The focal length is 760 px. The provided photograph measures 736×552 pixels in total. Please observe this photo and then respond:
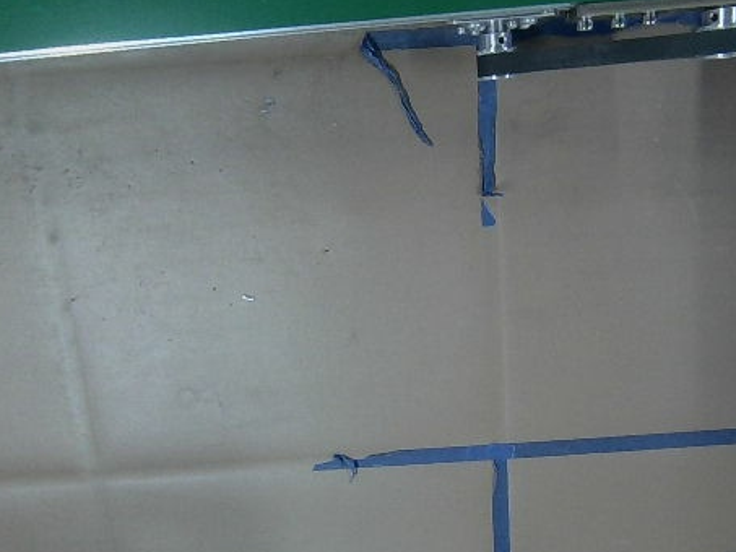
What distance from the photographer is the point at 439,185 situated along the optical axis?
0.420 m

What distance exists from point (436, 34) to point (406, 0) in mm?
74

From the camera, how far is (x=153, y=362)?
45.4cm

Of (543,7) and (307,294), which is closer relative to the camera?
(543,7)

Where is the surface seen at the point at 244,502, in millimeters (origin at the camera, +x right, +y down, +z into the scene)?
(-76, 140, 470)

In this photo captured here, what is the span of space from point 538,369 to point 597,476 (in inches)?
3.14

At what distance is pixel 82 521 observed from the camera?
18.91 inches

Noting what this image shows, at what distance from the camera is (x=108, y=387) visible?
1.508ft

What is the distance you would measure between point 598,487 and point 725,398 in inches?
3.68

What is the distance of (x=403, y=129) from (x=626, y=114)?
121 mm

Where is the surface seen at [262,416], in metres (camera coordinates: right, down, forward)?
(-0.063, 0.084, 0.457)

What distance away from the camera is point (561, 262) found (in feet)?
1.391

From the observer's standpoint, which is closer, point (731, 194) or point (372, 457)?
point (731, 194)

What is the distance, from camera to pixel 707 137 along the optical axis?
0.403m

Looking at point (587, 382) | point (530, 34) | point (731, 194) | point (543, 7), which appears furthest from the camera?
point (587, 382)

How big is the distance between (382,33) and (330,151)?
0.223ft

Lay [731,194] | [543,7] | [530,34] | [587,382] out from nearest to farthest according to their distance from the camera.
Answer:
1. [543,7]
2. [530,34]
3. [731,194]
4. [587,382]

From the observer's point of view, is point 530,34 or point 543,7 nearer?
point 543,7

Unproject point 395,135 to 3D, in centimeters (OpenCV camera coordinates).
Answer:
(1.5, -7.7, 41.5)

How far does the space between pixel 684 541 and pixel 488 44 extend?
1.072 ft

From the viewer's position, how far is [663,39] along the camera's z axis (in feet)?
1.091

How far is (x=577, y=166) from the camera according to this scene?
16.20 inches

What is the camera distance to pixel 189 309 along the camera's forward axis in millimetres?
445
